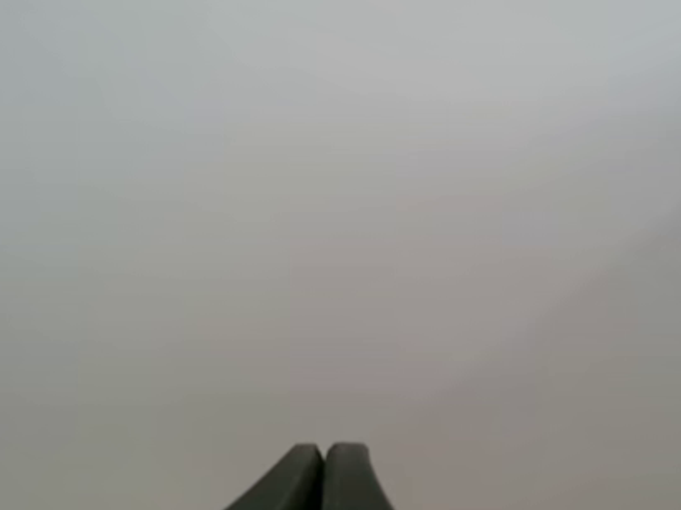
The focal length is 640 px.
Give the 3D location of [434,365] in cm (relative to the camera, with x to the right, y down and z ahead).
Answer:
(8.4, 9.8, 56.1)

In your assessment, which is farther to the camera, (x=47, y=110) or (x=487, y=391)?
(x=47, y=110)

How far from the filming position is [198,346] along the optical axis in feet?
1.94

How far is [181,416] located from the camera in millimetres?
600

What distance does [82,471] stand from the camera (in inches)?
24.40

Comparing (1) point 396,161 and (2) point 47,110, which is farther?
(2) point 47,110

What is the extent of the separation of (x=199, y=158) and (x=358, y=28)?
0.17 metres

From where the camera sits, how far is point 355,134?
557 mm

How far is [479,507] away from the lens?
564mm

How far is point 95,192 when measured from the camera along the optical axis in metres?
0.60

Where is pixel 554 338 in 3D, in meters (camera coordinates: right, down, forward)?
(0.187, 0.073, 0.544)

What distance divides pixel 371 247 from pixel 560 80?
21.1 centimetres

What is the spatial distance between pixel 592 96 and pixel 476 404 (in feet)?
0.93

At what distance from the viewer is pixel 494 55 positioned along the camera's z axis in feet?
1.75

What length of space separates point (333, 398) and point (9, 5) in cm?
44.7

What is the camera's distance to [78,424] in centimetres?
61.6

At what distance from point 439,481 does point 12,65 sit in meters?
0.53

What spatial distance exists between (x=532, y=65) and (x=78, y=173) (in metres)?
0.41

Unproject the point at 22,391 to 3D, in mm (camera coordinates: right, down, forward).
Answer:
(-298, 130, 622)

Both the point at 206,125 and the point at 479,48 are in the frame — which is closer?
the point at 479,48

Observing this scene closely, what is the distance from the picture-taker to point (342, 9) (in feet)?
1.81
